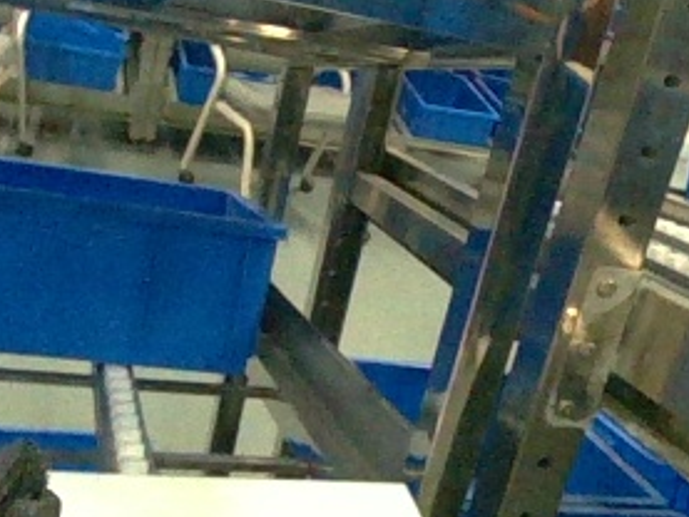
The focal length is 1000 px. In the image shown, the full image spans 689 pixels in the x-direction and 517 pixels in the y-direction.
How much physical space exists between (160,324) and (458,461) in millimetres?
458

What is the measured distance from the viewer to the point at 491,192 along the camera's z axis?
0.66m

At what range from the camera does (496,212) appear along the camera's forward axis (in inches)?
25.56

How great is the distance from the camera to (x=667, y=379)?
67.2 cm

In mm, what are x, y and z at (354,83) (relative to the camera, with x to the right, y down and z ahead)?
(14, -228, 1298)

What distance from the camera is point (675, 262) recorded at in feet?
3.37

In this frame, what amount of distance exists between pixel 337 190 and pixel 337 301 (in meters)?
0.16

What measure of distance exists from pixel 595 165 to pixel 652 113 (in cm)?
5.2

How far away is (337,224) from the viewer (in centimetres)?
132.5

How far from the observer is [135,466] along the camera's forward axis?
0.80 meters

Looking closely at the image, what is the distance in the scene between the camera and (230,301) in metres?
1.08

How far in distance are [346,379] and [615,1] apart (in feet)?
1.68

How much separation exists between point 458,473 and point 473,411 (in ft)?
0.17

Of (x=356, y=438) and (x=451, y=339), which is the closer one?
(x=451, y=339)

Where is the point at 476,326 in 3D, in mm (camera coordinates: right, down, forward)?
(90, 47, 673)

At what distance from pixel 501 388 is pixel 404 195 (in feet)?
1.45

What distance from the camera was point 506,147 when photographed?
2.121ft

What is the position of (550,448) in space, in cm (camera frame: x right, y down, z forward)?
(15.7, 14.4, 75.0)

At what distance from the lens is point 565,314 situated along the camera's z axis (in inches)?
27.80
